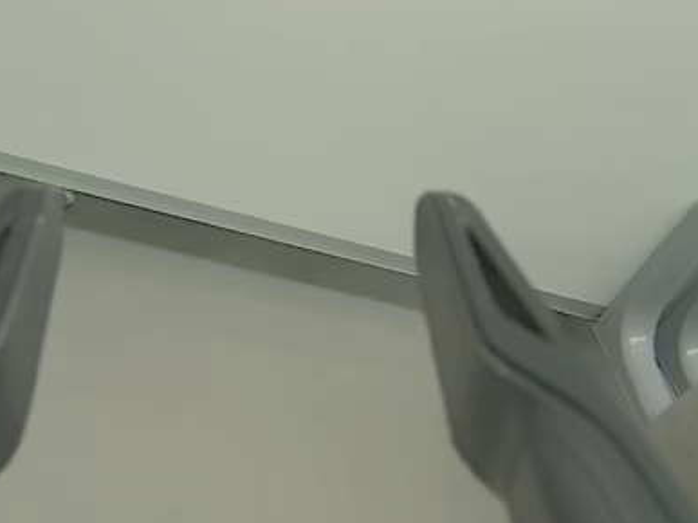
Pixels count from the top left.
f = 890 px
What's the distance from my viewpoint to pixel <336, 98>? (Unit: mm) Return JSON.
Answer: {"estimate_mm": 712}
Determine whether pixel <505, 368> is positioned at a distance of less than 70 millimetres from the camera. Return JSON.
Answer: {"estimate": false}
Give me the range from the camera to pixel <561, 403>. (Unit: mm) Return JSON.
Answer: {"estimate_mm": 82}
Give me the range from the camera to pixel <296, 26>. (Unit: mm) Return JSON.
Answer: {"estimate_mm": 661}
